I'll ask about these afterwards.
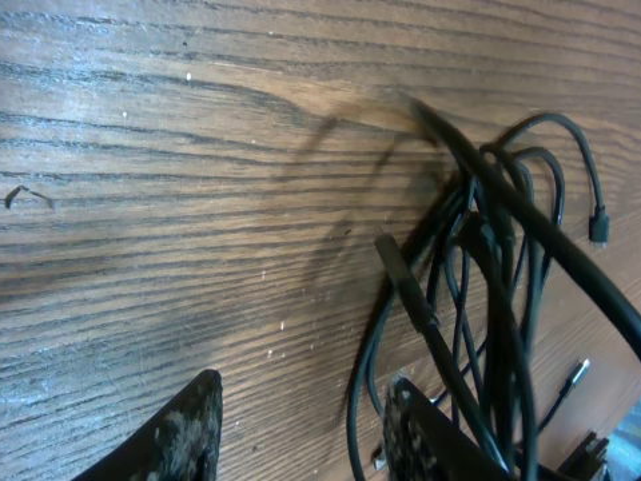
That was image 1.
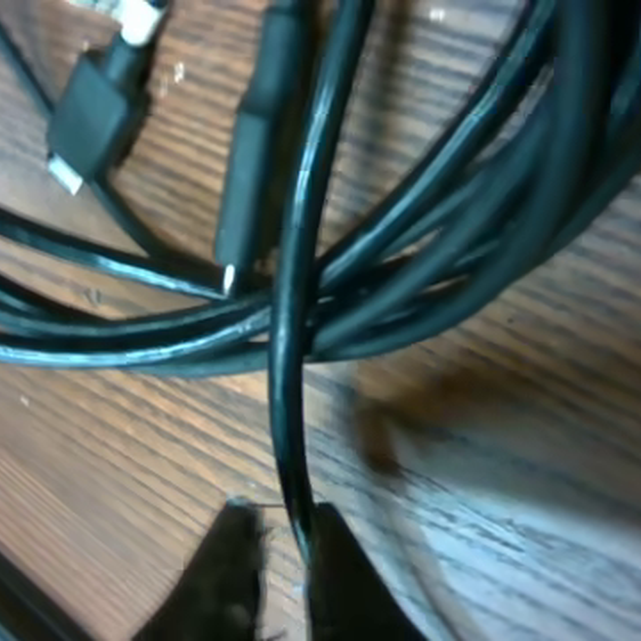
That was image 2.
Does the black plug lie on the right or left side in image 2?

left

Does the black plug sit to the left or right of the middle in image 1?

right

